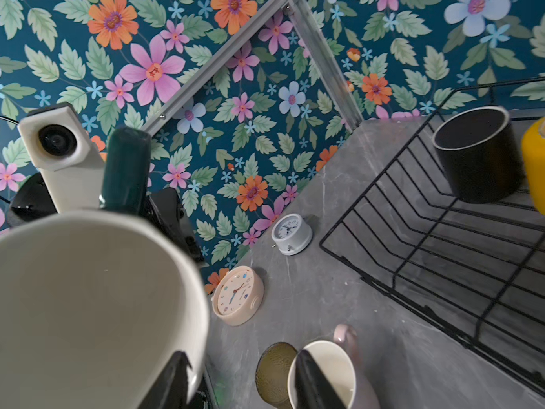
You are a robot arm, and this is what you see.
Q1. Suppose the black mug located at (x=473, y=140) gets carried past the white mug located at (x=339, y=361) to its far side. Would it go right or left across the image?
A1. left

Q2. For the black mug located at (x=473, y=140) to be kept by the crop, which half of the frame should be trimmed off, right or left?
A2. left

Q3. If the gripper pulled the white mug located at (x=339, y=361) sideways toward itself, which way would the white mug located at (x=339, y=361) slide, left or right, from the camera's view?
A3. left

